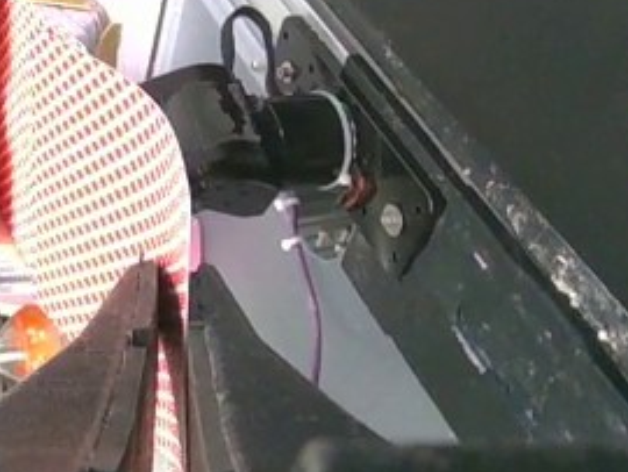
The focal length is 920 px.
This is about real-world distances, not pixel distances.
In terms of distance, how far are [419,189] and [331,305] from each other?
146 millimetres

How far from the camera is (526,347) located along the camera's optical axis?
502 mm

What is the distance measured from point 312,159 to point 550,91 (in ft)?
0.544

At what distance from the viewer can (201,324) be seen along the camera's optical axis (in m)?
0.113

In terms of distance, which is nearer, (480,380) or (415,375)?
(480,380)

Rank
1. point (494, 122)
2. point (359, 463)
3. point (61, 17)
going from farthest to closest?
point (494, 122), point (61, 17), point (359, 463)

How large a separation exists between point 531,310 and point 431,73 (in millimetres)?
142

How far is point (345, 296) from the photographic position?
64.8cm

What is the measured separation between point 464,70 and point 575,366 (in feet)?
0.534

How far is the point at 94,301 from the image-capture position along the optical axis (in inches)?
6.85

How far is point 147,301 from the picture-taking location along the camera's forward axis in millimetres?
121

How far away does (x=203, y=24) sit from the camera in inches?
30.90

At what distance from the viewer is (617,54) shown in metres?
0.419

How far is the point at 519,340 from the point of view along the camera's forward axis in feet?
1.663

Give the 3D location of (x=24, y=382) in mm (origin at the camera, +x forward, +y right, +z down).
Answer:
(92, -30, 15)

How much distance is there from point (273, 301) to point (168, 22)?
296 mm

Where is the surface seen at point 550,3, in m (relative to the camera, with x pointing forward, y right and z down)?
(0.448, 0.112, -0.112)

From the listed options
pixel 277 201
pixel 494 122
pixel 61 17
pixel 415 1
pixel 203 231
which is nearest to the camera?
pixel 61 17

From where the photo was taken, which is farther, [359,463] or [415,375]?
[415,375]

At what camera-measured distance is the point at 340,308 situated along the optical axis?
656mm

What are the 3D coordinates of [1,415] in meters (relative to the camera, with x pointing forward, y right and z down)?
(0.083, -0.029, 0.017)

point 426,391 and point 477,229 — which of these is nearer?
point 477,229

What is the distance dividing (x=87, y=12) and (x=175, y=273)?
75 mm
